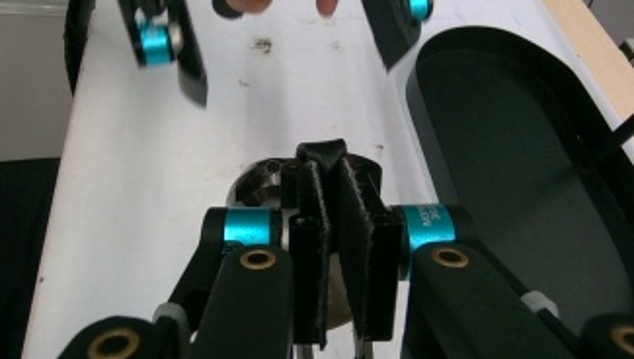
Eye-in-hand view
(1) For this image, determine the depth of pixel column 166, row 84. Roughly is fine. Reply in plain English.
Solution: I'd estimate 37 cm.
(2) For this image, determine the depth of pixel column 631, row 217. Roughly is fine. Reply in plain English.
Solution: I'd estimate 35 cm.
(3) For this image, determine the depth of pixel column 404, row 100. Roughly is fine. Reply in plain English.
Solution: I'd estimate 40 cm.
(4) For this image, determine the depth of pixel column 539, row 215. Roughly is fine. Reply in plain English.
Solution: I'd estimate 35 cm.
